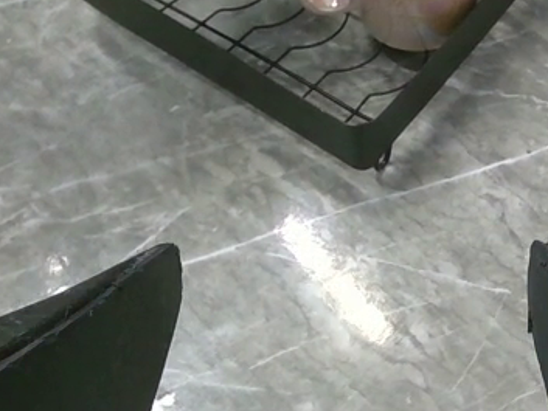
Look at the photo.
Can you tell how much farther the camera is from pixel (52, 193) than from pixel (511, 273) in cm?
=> 8.9 cm.
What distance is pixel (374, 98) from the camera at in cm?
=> 42.7 cm.
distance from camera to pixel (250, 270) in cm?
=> 39.0 cm.
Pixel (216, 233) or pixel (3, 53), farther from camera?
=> Pixel (3, 53).
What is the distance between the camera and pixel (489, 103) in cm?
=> 41.2 cm.
